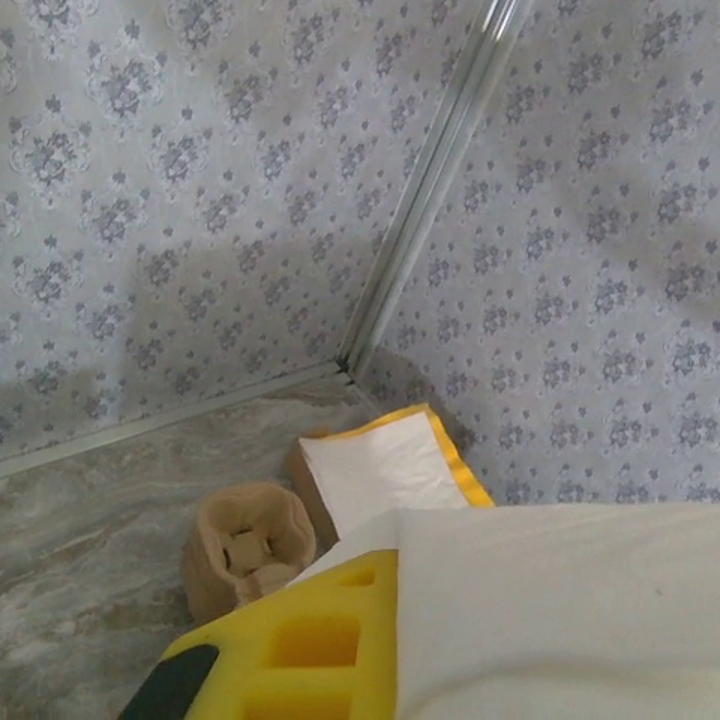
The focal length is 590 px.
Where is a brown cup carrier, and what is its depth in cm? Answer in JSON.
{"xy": [251, 543], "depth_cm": 58.8}
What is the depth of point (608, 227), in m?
0.699
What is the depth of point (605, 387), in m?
0.750
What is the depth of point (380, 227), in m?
0.869
